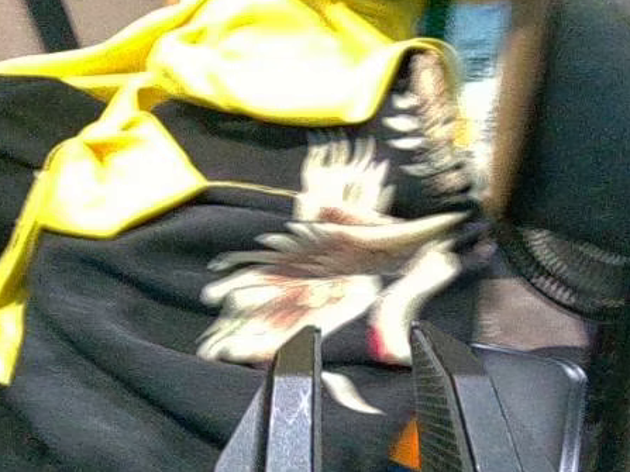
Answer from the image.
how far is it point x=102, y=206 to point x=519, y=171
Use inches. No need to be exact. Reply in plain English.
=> The distance from point x=102, y=206 to point x=519, y=171 is 11 inches.
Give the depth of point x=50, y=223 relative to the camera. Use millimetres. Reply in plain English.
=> Point x=50, y=223 sits 221 millimetres from the camera.
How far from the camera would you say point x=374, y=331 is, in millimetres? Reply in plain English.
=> The range from the camera to point x=374, y=331 is 177 millimetres.
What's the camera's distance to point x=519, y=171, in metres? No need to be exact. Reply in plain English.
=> Point x=519, y=171 appears at a camera distance of 0.38 metres.
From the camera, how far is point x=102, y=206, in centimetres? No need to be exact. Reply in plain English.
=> Looking through the camera, point x=102, y=206 is about 21 centimetres away.
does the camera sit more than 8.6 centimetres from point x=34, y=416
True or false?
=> true
